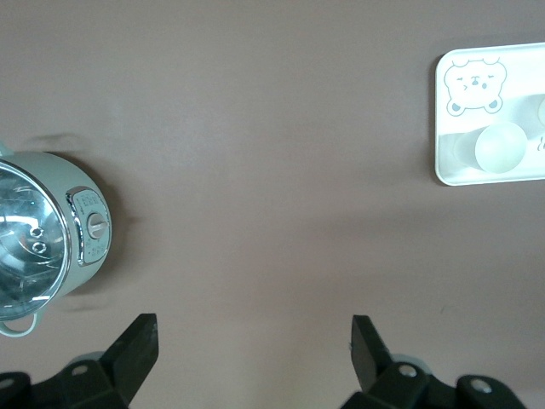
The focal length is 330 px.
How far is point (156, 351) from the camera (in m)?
0.158
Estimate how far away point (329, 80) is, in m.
0.549
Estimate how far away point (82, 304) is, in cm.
62.0
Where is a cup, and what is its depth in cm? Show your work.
Pixel: (501, 147)
Edges: (485, 128), (499, 173)
Size in the image = √((499 - 485)² + (173 - 128)²) = 47 px
True size ≈ 7.3 cm
Depth = focal length × true size / size in the image = 330 × 7.3 / 47 = 51.3 cm
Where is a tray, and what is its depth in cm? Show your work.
Pixel: (519, 77)
Edges: (489, 47), (489, 183)
Size in the image = 183 - 47 = 136 px
True size ≈ 22.4 cm
Depth = focal length × true size / size in the image = 330 × 22.4 / 136 = 54.4 cm
